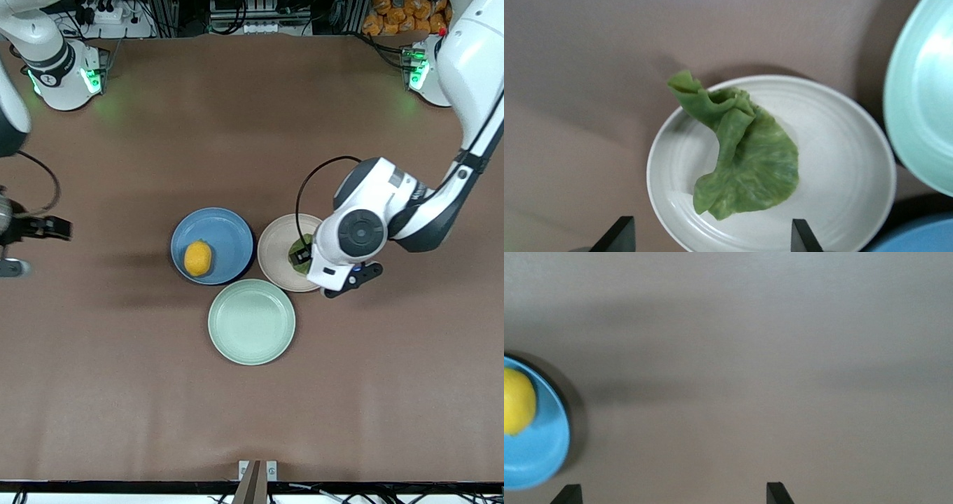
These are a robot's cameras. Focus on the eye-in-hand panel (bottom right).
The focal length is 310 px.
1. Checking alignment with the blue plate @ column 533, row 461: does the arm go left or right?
My answer: left.
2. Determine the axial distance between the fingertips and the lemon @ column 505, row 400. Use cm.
20.1 centimeters more.
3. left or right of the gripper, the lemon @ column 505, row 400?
Left for the lemon @ column 505, row 400.
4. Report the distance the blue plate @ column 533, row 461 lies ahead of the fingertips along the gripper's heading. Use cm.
Around 25.8 centimeters forward.
